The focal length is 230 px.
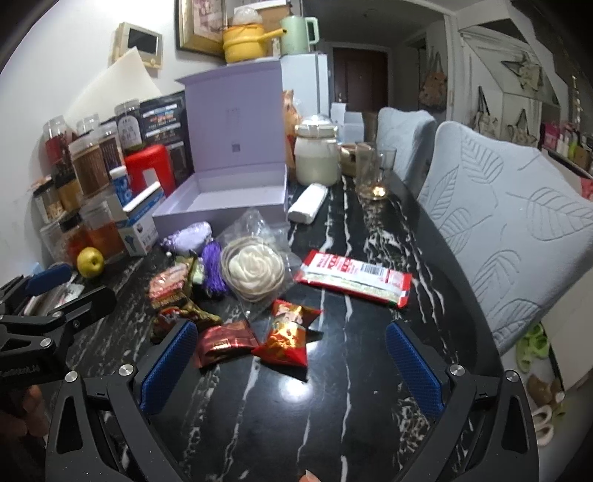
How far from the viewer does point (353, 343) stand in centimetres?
20.3

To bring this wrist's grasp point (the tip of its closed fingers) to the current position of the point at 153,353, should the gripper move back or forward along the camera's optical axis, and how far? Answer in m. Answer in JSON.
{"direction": "back", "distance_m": 0.054}

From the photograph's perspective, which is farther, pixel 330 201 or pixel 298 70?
pixel 298 70

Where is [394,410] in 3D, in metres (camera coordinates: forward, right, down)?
(0.143, 0.086, 0.132)

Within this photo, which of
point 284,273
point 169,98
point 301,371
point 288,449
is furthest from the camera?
point 169,98

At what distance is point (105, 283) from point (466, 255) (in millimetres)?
615

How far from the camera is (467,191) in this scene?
33.4 cm

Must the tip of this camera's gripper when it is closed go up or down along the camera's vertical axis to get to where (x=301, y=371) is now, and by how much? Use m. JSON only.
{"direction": "down", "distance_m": 0.069}

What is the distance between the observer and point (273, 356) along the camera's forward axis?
0.18m

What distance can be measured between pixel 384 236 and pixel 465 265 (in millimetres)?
164

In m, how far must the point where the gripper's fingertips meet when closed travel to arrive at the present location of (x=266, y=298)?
0.11

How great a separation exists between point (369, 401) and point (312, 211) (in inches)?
11.70

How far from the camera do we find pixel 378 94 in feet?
9.61

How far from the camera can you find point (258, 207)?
0.32 meters

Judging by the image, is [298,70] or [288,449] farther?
[298,70]

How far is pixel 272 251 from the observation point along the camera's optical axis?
255 millimetres

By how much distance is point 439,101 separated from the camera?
141.0 cm

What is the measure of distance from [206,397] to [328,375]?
110 millimetres

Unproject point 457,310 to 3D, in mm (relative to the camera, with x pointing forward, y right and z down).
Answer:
(217, 200, 69)

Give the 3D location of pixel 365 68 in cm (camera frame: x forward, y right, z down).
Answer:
(269.2, 121.0, -302.2)

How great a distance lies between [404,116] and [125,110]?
88.9 centimetres

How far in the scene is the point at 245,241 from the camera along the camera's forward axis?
0.27 m

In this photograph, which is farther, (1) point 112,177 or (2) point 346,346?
(1) point 112,177

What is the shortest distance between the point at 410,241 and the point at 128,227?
453mm

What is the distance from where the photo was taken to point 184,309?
0.20 metres

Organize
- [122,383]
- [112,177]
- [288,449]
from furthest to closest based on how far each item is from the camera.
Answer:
1. [112,177]
2. [288,449]
3. [122,383]

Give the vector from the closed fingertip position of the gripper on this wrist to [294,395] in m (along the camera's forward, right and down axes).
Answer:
(0.036, 0.001, 0.084)
